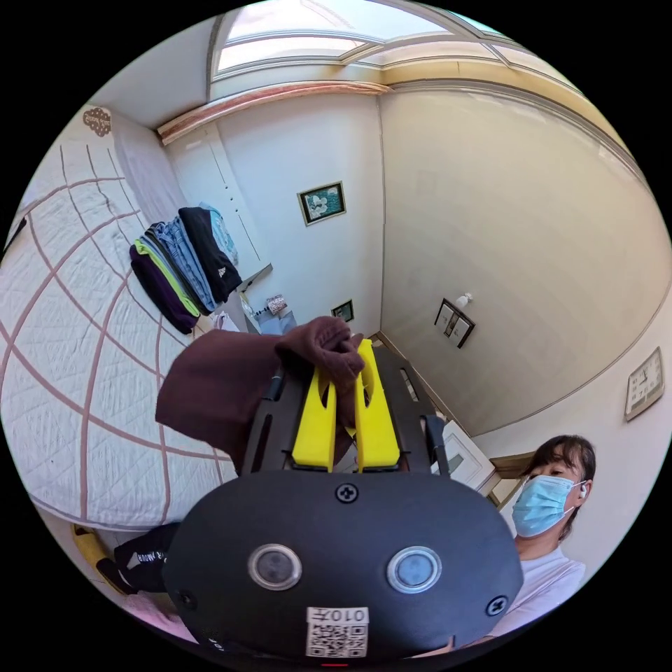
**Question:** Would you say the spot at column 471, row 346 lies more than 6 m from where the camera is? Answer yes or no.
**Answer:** no

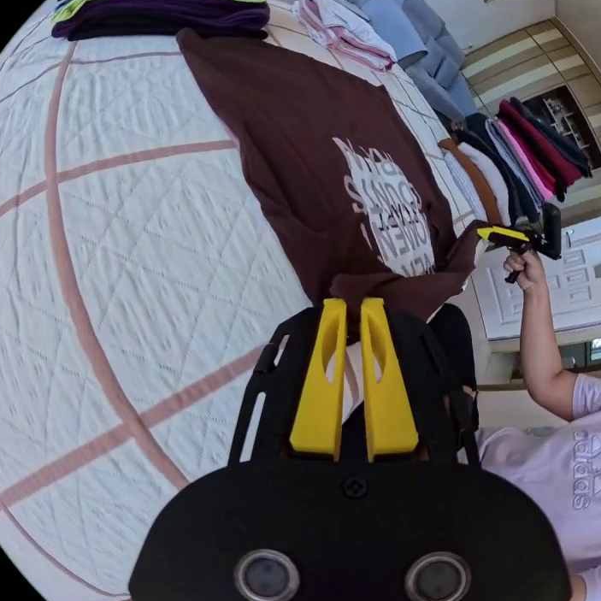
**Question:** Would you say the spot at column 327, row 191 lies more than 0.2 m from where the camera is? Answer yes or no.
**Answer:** yes

